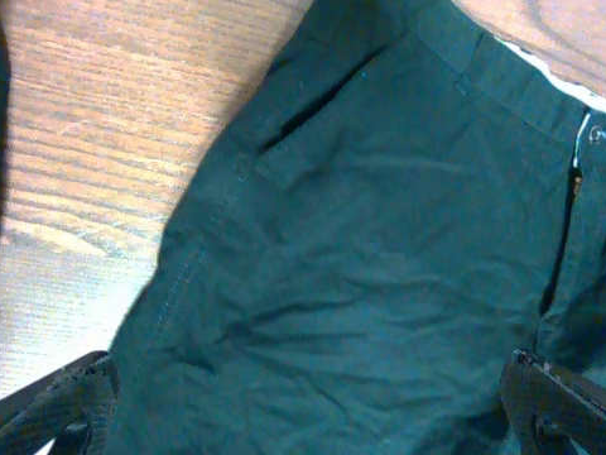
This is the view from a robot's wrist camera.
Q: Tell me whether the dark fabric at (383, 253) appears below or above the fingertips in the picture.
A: above
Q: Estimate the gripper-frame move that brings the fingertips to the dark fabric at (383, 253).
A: right: 0.054 m / down: 0.085 m / forward: 0.207 m
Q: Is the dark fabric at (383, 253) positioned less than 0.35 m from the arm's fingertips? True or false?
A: true
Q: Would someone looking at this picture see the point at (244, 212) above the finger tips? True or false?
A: true
